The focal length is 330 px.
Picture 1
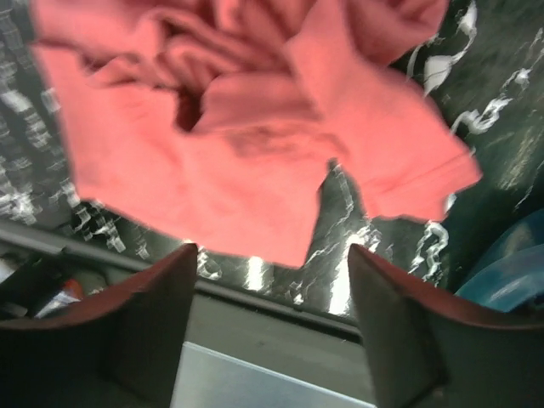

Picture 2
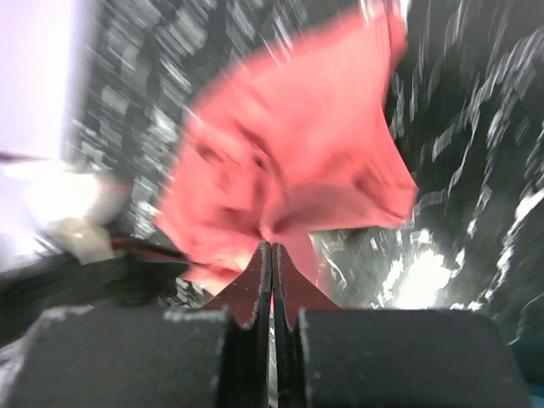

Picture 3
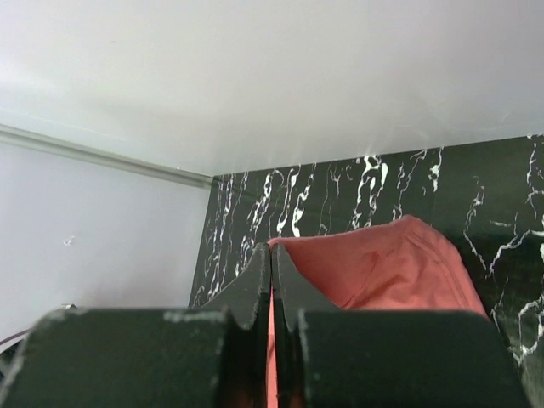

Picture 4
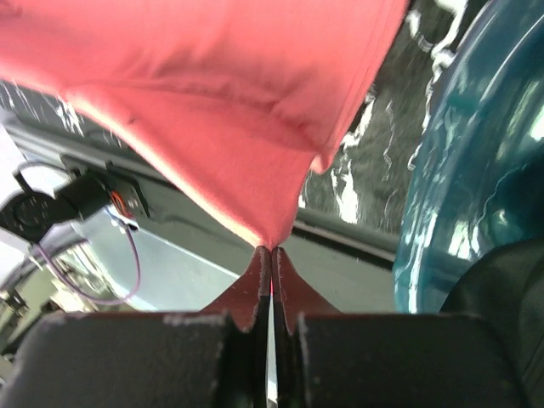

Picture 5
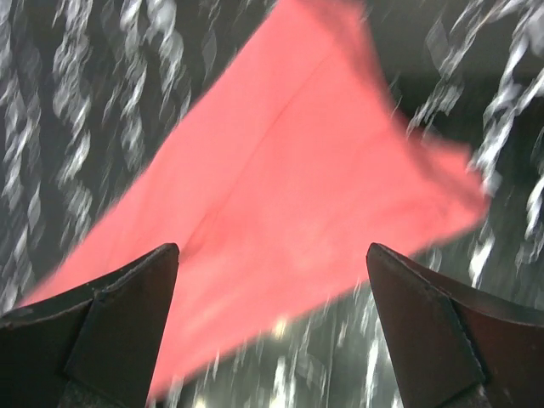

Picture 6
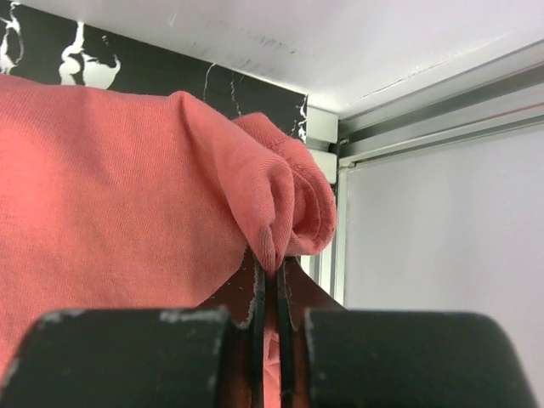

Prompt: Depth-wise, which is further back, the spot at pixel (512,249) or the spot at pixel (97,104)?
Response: The spot at pixel (512,249)

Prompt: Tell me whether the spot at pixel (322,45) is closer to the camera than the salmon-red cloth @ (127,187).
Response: No

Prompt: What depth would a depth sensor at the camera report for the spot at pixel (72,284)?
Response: 4.9 inches

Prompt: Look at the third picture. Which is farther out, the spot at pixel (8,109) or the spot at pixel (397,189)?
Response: The spot at pixel (8,109)

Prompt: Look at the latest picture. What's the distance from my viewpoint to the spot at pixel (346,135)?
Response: 9.4 inches

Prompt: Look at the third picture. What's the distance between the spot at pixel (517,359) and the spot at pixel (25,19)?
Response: 16.4 inches

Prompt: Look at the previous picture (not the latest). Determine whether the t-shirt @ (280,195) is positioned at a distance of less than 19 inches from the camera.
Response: Yes

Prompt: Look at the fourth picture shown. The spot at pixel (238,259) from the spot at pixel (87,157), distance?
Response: 11.8 inches

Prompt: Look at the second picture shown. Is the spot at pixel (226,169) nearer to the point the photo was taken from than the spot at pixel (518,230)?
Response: No

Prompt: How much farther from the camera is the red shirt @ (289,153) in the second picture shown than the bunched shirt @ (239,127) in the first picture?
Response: 9.3 inches

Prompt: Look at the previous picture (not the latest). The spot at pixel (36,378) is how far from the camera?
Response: 2.4 inches

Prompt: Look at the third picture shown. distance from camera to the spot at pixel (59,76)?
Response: 12.1 inches

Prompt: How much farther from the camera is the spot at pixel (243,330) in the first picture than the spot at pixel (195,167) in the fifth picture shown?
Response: 2.4 inches

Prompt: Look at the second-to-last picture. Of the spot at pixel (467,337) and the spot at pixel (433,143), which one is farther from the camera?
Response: The spot at pixel (433,143)

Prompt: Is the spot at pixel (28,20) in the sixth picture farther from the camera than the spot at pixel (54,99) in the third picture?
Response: No

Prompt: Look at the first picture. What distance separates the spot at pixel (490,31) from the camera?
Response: 7.1 inches

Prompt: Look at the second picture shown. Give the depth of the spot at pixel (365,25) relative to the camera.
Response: 15.4 inches

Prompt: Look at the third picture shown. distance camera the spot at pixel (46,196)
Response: 26.9 inches

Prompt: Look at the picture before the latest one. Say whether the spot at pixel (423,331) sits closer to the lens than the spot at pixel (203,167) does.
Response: Yes

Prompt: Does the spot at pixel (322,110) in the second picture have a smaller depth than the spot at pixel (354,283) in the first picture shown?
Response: No

